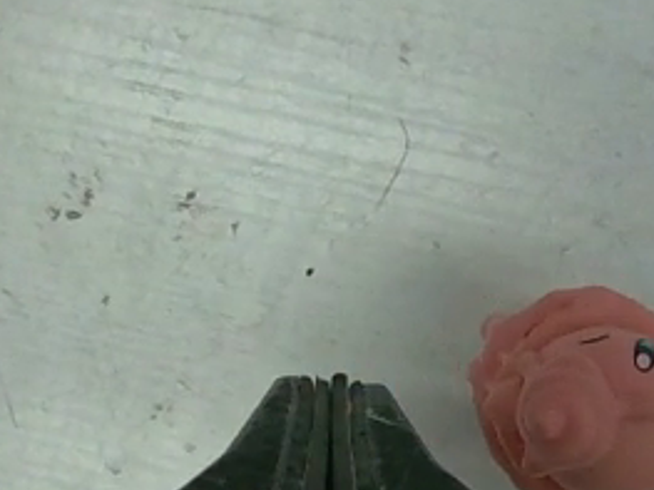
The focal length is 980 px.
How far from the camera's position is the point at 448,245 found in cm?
21.4

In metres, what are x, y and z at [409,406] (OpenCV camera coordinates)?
(0.018, 0.035, 0.214)

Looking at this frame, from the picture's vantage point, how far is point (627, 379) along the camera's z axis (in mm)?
145

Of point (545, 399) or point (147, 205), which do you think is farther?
point (147, 205)

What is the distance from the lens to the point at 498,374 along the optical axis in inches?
6.54

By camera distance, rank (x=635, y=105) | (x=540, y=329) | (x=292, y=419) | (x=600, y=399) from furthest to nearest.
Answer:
(x=635, y=105) > (x=540, y=329) > (x=600, y=399) > (x=292, y=419)

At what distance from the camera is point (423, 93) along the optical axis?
0.214 meters

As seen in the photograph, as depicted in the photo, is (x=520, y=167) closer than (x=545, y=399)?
No

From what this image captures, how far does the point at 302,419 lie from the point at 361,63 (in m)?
0.115

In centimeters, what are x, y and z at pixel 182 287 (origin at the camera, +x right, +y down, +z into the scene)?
(-3.2, 0.9, 21.8)

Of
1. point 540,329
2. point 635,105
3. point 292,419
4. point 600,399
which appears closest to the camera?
point 292,419

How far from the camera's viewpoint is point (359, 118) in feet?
0.707

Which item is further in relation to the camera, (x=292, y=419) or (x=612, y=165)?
(x=612, y=165)

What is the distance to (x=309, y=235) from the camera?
0.216m

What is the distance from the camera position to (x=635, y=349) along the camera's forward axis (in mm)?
149

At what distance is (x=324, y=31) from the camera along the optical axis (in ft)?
0.709

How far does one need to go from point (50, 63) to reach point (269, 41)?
0.164 feet

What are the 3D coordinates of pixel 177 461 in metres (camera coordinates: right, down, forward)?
(-0.033, 0.048, 0.218)

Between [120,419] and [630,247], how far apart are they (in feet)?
0.388

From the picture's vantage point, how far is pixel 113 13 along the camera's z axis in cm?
22.0

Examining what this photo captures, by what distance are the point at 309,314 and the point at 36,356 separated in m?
0.063

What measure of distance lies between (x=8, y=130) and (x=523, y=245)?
0.387 ft

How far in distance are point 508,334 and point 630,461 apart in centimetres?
3.4
